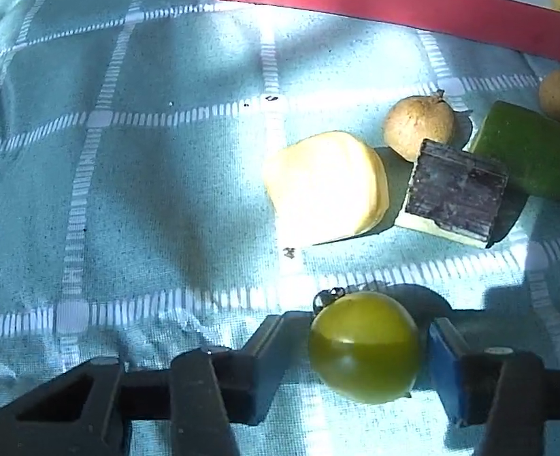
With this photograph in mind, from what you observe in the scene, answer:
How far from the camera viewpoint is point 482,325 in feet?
0.543

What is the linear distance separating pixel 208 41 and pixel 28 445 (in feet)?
0.833

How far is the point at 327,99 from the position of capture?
0.243 m

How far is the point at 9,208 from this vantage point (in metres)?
0.219

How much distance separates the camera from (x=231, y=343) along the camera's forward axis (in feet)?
0.560

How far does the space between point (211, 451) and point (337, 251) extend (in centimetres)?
12.8

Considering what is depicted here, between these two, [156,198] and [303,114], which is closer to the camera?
[156,198]

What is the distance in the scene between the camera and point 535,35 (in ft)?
0.785

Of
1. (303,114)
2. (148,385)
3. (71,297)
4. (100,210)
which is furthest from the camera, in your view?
(303,114)

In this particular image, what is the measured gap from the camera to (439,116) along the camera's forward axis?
0.198 meters

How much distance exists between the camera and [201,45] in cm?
27.7

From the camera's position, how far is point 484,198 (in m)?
0.165

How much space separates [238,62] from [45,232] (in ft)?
0.438

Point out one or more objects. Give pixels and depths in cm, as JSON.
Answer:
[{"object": "green-yellow tomato", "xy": [364, 356], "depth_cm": 13.3}, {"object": "yellow chunk", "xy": [327, 187], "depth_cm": 18.3}, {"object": "dark-skinned block", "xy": [456, 193], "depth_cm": 16.7}]

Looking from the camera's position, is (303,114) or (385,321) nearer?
(385,321)

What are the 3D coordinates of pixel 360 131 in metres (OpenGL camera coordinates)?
(0.037, 0.044, -0.228)

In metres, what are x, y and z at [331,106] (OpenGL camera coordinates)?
(0.024, 0.058, -0.239)

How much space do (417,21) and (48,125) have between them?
0.695 feet
